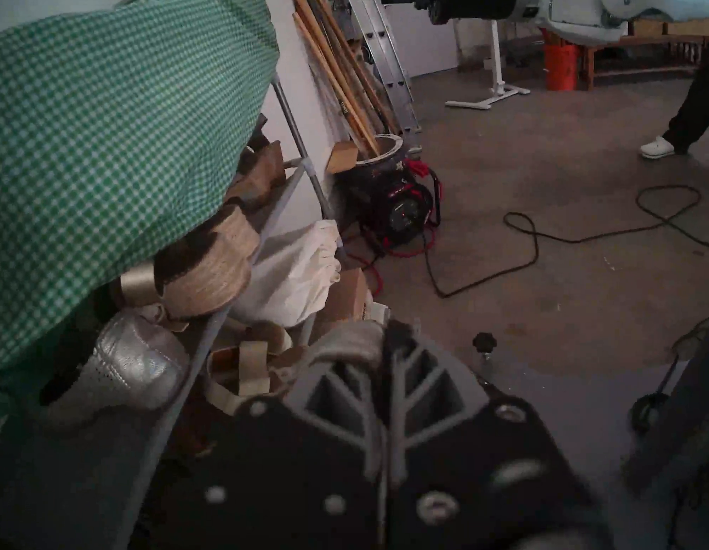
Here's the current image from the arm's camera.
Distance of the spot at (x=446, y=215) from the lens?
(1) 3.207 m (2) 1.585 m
(2) 1.585 m
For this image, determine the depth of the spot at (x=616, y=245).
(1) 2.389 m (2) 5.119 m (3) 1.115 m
(3) 1.115 m
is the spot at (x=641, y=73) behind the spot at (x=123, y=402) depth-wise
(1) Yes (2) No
(1) Yes
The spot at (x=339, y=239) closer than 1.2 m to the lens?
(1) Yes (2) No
(1) Yes
